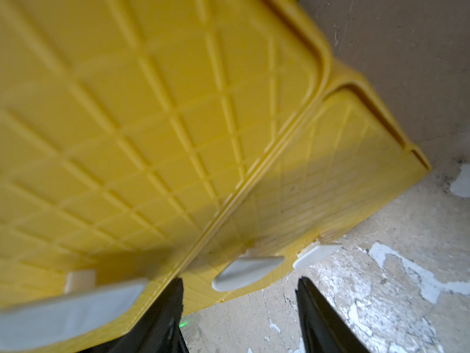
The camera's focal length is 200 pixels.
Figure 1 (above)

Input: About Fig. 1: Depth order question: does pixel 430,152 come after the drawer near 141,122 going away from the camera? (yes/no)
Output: yes
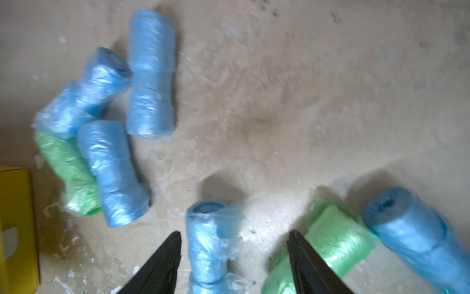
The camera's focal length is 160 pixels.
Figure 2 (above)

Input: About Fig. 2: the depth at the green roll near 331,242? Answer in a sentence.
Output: The z-distance from the camera to the green roll near 331,242 is 12.1 centimeters.
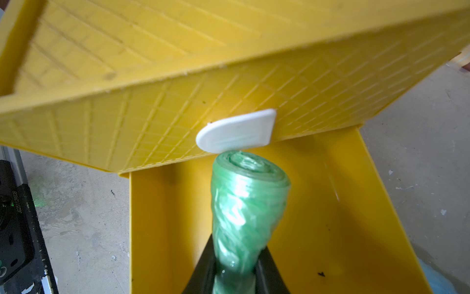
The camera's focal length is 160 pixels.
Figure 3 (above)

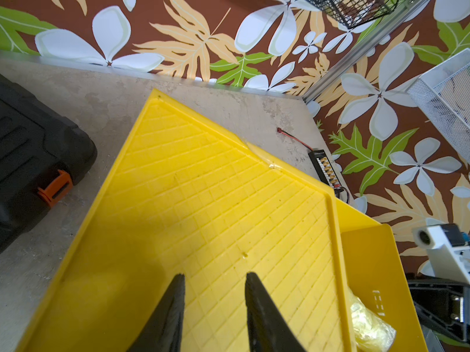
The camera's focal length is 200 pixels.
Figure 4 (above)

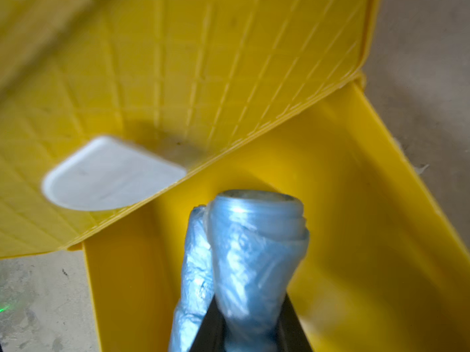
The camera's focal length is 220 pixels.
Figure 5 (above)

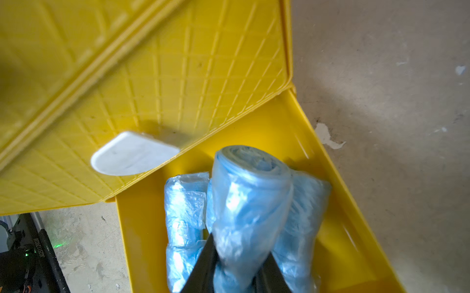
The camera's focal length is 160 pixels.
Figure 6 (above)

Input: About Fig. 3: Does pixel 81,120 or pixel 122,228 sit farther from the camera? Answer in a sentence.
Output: Of pixel 81,120 and pixel 122,228, the more distant from the viewpoint is pixel 122,228.
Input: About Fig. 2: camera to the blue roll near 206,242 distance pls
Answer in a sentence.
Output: The distance from the camera to the blue roll near 206,242 is 14.0 centimeters.
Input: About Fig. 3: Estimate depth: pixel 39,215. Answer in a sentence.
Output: Looking through the camera, pixel 39,215 is about 27.8 centimeters away.
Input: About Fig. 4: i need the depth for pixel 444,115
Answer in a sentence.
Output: The estimated depth of pixel 444,115 from the camera is 49.8 centimeters.
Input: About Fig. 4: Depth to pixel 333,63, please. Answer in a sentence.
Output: The camera sees pixel 333,63 at a depth of 72.5 centimeters.
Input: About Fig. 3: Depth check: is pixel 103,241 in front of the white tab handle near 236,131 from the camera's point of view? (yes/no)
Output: no
